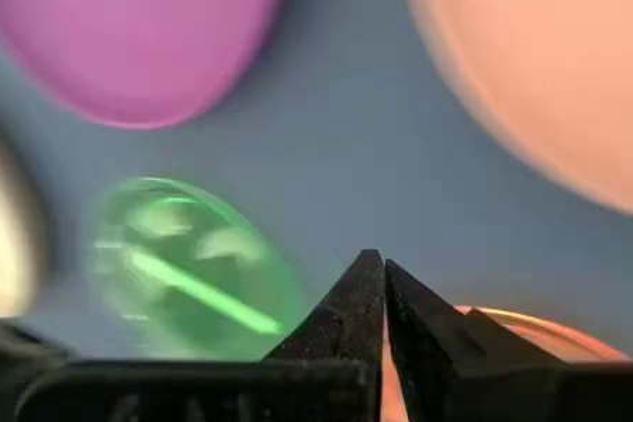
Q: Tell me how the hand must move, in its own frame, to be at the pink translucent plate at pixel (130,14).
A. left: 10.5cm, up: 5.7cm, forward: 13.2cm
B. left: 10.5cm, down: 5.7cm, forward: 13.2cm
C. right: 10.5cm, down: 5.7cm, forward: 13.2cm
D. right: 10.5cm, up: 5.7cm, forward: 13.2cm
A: A
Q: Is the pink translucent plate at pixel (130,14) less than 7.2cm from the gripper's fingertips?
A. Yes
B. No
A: B
